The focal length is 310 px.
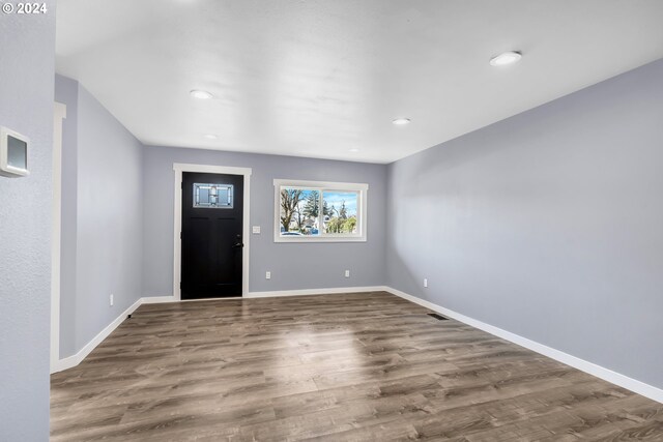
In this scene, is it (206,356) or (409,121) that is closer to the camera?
(206,356)

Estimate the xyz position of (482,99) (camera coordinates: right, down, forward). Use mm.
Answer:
(1444, -1161, 2926)

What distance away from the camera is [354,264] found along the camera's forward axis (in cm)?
572

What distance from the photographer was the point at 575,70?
7.79 feet

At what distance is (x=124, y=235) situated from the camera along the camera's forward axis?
387 cm

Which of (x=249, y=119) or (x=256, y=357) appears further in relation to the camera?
(x=249, y=119)

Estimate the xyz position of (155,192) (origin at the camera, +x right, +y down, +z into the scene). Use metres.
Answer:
(-2.72, -0.45, 4.72)

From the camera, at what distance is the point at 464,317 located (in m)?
3.99

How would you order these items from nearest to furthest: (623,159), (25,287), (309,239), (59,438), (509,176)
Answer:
(25,287)
(59,438)
(623,159)
(509,176)
(309,239)

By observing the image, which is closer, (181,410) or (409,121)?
(181,410)

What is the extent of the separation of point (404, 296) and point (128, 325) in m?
4.01

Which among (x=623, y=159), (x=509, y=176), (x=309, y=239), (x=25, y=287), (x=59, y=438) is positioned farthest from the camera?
(x=309, y=239)

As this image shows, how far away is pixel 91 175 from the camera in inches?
115

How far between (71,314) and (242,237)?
2639 millimetres

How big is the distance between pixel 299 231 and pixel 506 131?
3471mm

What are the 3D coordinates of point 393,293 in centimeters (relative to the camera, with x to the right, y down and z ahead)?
(113, 133, 558)

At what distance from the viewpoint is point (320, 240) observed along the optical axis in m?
5.52

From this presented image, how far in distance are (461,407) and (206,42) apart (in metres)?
3.03

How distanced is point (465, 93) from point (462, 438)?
8.78 ft

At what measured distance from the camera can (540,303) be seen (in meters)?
3.06

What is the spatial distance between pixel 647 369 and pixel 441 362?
4.78 ft

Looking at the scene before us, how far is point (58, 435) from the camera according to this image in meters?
1.77

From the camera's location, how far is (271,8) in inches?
67.2
